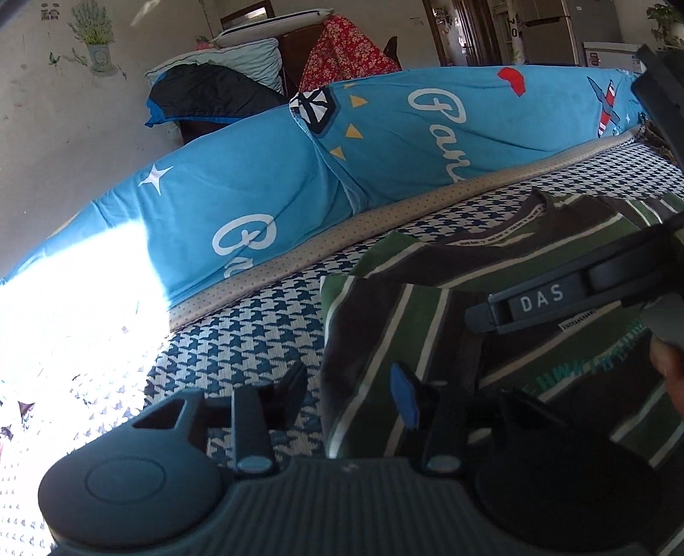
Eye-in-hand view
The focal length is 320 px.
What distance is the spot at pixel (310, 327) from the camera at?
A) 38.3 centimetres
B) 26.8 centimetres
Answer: B
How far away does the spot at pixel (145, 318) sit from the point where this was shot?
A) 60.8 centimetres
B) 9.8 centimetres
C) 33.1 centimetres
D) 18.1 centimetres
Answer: C
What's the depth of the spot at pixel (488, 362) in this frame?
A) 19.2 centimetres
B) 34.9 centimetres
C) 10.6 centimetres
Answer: A
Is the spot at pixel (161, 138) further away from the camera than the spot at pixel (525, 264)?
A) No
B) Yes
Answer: B
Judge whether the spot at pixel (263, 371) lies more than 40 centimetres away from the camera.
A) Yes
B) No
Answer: B
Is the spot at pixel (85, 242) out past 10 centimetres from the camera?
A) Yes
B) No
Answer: A
